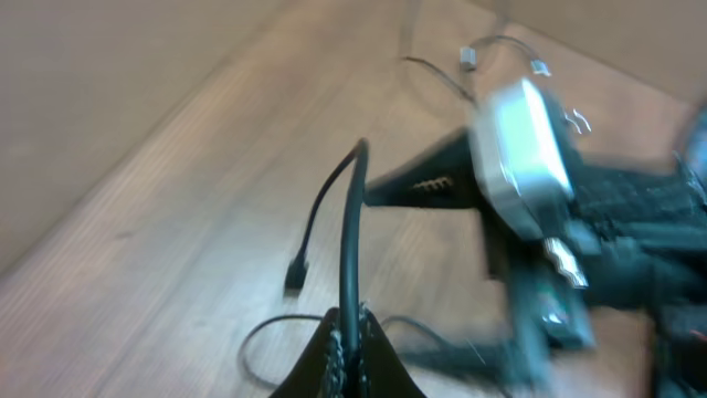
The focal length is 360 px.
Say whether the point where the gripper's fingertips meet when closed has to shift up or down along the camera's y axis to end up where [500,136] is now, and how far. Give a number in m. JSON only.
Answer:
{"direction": "up", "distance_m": 0.055}

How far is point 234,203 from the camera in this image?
48.4cm

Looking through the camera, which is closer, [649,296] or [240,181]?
[649,296]

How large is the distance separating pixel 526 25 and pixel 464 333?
0.653 meters

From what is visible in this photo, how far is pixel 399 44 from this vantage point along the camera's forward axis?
2.214ft

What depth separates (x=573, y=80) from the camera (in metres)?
0.706

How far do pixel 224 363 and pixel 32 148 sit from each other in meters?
0.302

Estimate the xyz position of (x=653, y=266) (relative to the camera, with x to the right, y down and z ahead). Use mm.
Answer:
(131, 30, 156)

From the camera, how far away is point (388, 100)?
609 millimetres

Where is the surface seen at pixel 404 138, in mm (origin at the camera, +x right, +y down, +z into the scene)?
(80, -97, 578)

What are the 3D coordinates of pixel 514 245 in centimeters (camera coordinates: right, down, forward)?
(7.1, 2.1, 16.0)

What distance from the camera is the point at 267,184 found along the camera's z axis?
50.5 centimetres

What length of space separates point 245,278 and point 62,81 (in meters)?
0.284

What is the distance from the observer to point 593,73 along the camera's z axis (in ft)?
2.384

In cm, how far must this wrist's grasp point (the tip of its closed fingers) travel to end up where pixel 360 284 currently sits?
37.4

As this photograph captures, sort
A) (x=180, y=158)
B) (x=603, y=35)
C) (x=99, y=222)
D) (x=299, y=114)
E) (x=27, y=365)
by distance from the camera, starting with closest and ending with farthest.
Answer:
(x=27, y=365), (x=99, y=222), (x=180, y=158), (x=299, y=114), (x=603, y=35)

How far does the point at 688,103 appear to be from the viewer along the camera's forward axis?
727 millimetres

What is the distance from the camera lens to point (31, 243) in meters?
0.416

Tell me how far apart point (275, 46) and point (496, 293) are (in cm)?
53.3

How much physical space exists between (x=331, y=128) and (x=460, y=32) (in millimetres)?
368

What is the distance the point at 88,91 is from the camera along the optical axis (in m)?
0.393

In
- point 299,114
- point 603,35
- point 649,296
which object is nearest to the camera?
point 649,296

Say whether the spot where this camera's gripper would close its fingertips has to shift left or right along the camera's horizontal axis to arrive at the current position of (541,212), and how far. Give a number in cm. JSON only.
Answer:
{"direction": "right", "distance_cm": 6.6}

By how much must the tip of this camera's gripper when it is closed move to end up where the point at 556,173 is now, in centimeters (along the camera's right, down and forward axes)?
(6.5, -4.2, 1.8)

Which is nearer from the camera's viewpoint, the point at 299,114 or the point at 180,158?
the point at 180,158

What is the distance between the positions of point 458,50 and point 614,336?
1.778 ft

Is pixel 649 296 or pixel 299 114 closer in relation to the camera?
pixel 649 296
